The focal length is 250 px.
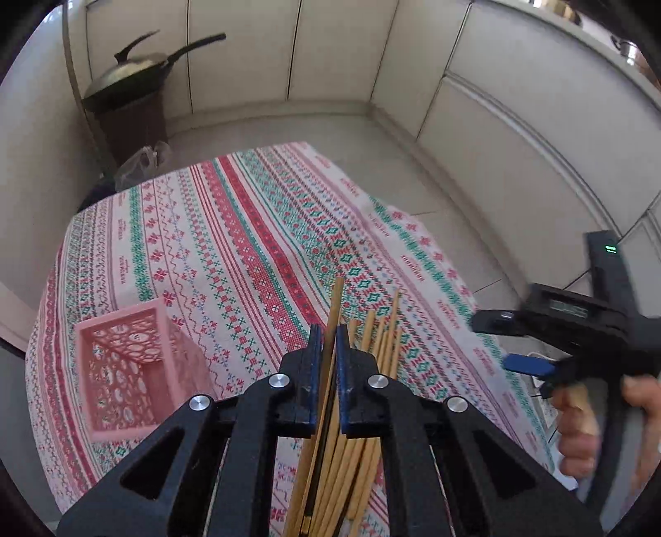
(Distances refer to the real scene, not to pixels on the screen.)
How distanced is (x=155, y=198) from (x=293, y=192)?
7.62 inches

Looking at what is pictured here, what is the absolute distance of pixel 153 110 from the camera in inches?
19.88

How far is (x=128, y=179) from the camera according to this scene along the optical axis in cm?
46.0

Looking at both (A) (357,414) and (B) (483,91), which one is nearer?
(A) (357,414)

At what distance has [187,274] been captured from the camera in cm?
23.0

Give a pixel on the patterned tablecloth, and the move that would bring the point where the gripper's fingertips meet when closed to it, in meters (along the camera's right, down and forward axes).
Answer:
(231, 231), offset (-0.109, -0.077, 0.135)

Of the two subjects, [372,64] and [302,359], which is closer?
[302,359]

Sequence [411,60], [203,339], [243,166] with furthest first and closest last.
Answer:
[411,60] > [243,166] > [203,339]

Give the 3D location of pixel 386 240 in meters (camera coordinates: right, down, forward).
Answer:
(0.068, -0.036, 0.305)

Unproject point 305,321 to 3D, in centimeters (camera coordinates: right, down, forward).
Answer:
(-2.4, 4.8, 23.1)

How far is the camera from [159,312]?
132 mm

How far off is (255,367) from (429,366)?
16.6cm

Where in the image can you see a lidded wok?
[132, 70]

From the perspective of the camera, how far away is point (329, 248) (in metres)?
0.278

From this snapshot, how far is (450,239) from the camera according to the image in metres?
0.719

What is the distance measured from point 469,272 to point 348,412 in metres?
0.716

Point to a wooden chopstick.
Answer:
[337,302]

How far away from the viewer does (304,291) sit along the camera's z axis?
0.248 metres

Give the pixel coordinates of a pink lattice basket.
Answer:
(136, 364)

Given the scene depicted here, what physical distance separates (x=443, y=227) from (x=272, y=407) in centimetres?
79.4

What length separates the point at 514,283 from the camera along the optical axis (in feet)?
2.175
